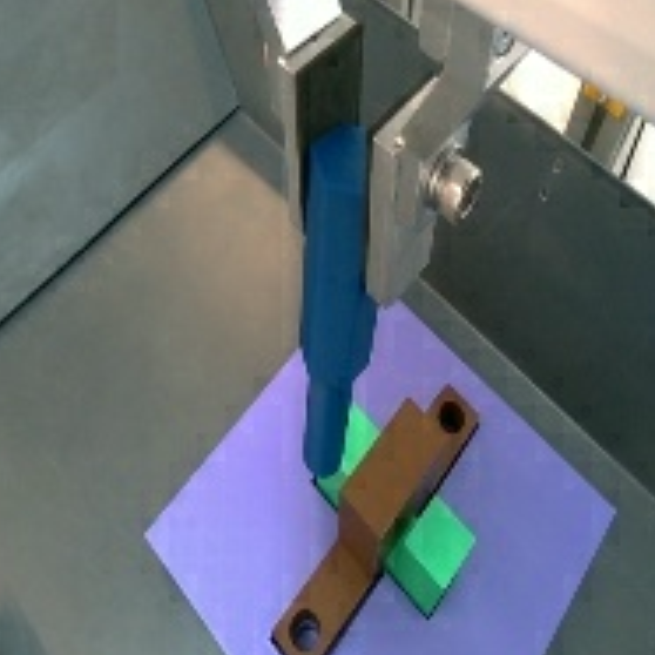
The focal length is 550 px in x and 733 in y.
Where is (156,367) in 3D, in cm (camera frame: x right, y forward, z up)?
(-14.9, 47.9, -2.7)

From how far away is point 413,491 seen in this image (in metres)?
0.30

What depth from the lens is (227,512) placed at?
37.3 centimetres

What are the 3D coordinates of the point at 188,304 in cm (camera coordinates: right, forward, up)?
(-12.8, 50.5, 1.6)

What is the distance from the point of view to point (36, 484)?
0.44 m

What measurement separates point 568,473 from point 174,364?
32.4cm

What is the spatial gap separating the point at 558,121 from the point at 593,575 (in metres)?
0.31

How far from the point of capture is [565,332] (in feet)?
1.44

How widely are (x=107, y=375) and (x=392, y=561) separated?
0.919 feet

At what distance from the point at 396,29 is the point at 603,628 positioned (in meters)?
0.38

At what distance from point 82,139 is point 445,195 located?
1.632 feet

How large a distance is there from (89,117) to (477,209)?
1.203 ft

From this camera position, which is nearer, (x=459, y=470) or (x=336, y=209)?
(x=336, y=209)

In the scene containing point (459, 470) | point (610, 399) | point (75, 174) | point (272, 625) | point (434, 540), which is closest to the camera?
point (434, 540)

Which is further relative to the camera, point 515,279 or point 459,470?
point 515,279

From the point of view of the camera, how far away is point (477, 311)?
0.49 meters

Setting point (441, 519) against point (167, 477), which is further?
point (167, 477)

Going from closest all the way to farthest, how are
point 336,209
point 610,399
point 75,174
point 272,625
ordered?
point 336,209 → point 272,625 → point 610,399 → point 75,174

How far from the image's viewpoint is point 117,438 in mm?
452

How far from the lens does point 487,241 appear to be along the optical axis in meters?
0.46

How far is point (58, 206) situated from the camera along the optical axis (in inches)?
20.24

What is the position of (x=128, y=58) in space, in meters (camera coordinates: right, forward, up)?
(-0.196, 0.545, 0.199)

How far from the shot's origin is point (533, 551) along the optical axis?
362 mm
